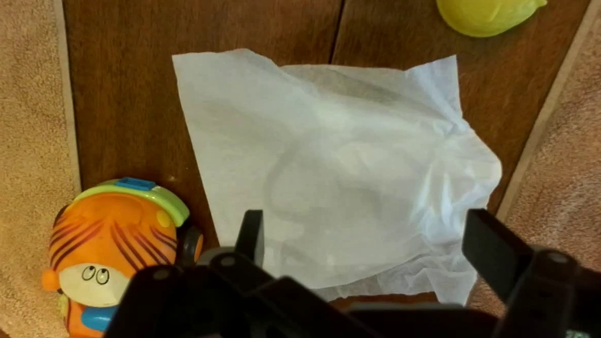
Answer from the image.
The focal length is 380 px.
Where along the depth axis is pixel <112, 196>, counting from the camera in cm? A rough figure will do. Number only.
24
If I'm looking through this camera, how far away is pixel <160, 278> in cm? A rough figure will do. Number only.
10
Pixel <372, 129> is how far from the camera in cm? A rough figure will do. Number only.
24
Find the depth of pixel <563, 6>. [cm] A rough figure will do. Number only.
23
quick check: pixel <525, 13> or pixel <220, 161> closer to cam?
pixel <525, 13>
